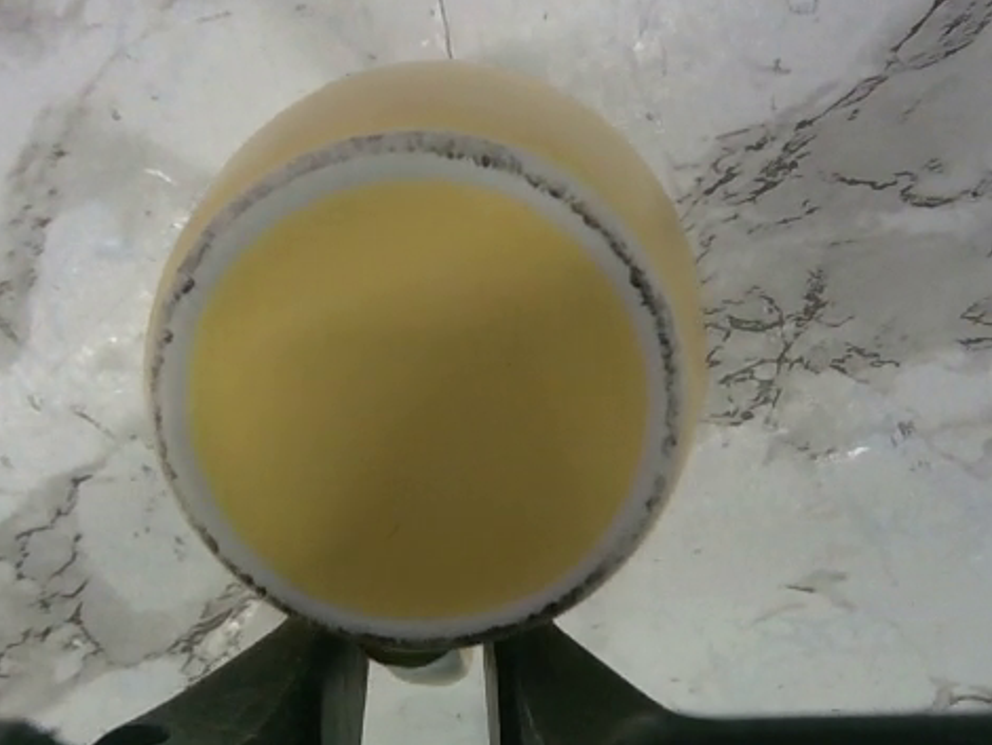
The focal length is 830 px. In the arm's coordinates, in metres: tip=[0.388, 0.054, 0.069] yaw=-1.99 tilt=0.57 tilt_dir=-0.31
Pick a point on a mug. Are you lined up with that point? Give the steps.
Mug: pixel (425, 342)
Where the gripper would land: (457, 486)
Error right in the image ≈ 0.005 m (measured in the arm's xy plane; from this camera angle, the point appears left of the landing spot)
Error up in the image ≈ 0.049 m
Image right, in the arm's axes = (cos(yaw), sin(yaw)) = (cos(-1.99), sin(-1.99)) = (-0.407, -0.913)
Image up, in the arm's axes = (-sin(yaw), cos(yaw)) = (0.913, -0.407)
Move = error right × image right + error up × image up = 0.005 × (-0.407, -0.913) + 0.049 × (0.913, -0.407) = (0.043, -0.025) m
Target = tip + move = (0.388, 0.054) + (0.043, -0.025) = (0.431, 0.029) m
Length of the move = √(0.043² + (-0.025)²) = 0.050 m
Lined up (within 0.02 m)? 0.050 ≥ 0.02, so no
